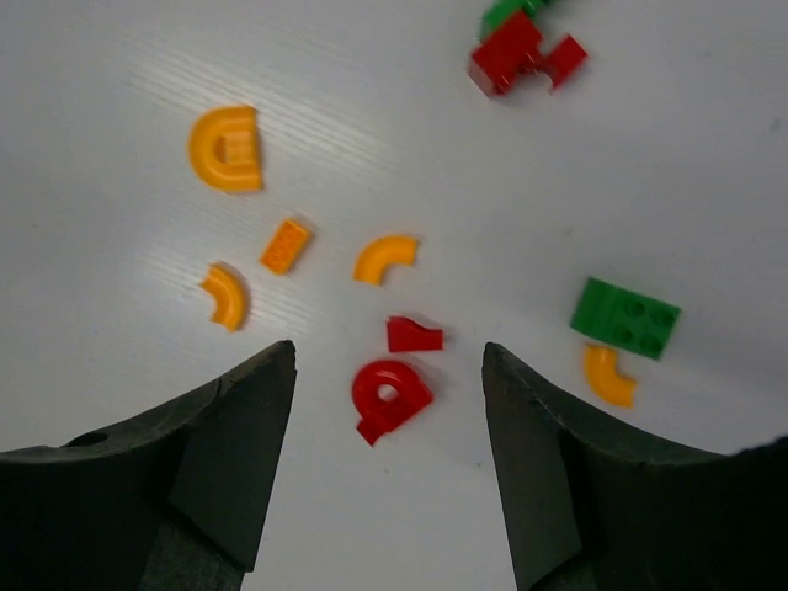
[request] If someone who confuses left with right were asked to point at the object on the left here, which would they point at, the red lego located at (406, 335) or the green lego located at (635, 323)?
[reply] the green lego
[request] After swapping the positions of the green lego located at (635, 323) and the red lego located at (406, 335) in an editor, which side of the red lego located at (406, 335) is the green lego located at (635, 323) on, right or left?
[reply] left
